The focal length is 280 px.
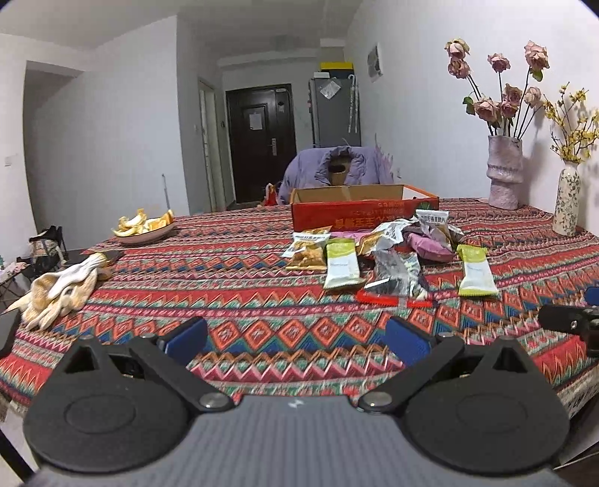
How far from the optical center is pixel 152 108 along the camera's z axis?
2.432 meters

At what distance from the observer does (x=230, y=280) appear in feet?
1.346

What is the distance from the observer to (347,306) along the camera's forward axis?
32.3 centimetres

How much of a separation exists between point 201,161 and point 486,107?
337.3 centimetres

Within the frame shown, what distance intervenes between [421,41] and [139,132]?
279.5 centimetres

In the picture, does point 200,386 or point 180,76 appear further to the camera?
point 180,76

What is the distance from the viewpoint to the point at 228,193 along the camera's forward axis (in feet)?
15.409

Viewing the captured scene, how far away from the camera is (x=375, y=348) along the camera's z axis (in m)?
0.246

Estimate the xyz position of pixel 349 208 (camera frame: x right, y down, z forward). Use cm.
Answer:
(10.5, -8.3, 55.9)

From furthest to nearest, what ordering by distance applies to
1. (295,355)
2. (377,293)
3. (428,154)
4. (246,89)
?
1. (246,89)
2. (428,154)
3. (377,293)
4. (295,355)

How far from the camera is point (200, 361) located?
24.4 cm

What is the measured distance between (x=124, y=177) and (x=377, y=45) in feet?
9.655

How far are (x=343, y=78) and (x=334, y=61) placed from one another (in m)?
0.799

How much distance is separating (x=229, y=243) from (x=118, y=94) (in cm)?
310.9

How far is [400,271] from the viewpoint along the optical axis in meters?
0.331

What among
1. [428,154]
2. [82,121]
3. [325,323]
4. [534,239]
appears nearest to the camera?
[325,323]

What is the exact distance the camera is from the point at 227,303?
0.349 meters

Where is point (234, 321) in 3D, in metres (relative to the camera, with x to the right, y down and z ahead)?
(-0.071, 0.081, 0.304)

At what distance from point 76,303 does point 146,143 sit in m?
2.869

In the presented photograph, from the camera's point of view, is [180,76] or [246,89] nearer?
[180,76]

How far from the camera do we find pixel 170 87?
2370 mm

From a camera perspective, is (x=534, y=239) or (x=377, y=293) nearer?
(x=377, y=293)

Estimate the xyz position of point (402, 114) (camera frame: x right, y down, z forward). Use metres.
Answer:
(0.766, -0.990, 1.776)
